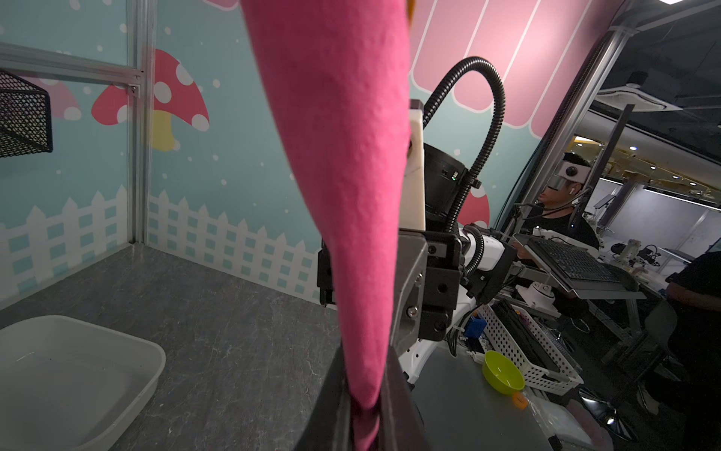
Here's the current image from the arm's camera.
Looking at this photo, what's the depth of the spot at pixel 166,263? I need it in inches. About 27.9 in
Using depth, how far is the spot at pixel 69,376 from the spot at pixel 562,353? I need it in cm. About 123.5 cm
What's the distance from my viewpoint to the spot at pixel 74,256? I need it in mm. About 618 mm
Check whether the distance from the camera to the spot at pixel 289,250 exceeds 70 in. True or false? False
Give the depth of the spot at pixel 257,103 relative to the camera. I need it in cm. About 64.2 cm
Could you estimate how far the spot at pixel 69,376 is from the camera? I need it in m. About 0.424 m
